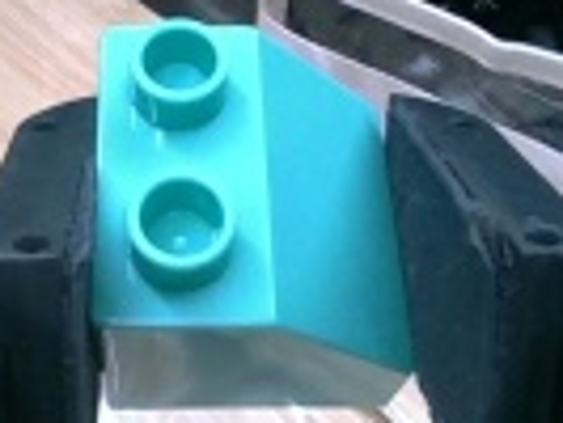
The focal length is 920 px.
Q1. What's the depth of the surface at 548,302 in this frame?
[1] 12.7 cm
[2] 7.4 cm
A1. 2

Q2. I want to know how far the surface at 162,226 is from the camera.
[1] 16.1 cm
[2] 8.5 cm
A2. 2

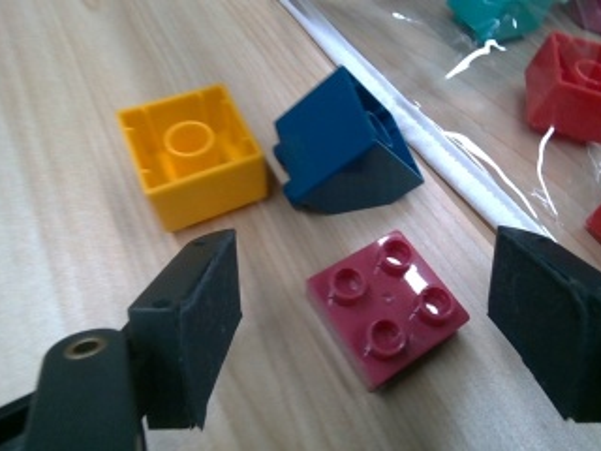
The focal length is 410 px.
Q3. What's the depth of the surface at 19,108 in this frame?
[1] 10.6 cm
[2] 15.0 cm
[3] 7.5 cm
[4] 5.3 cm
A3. 2

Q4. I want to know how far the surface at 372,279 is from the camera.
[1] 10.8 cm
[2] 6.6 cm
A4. 1

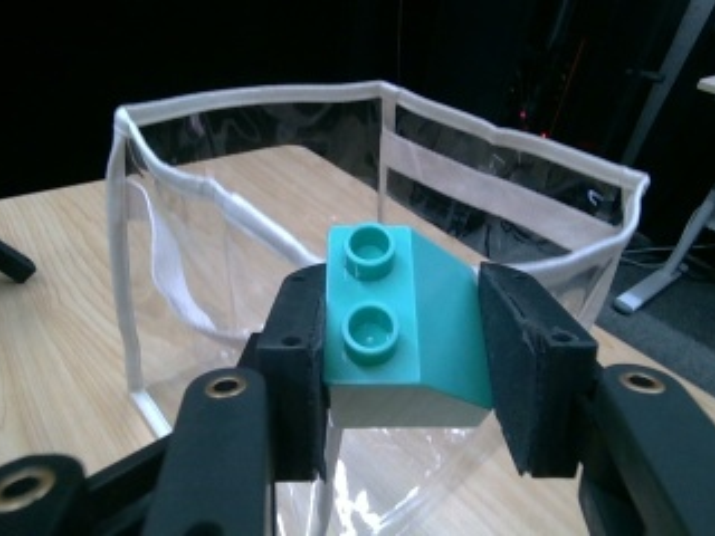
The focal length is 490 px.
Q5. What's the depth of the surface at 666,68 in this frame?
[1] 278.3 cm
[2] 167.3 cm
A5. 2

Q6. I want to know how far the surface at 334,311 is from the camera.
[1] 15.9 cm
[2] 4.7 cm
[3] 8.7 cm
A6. 3

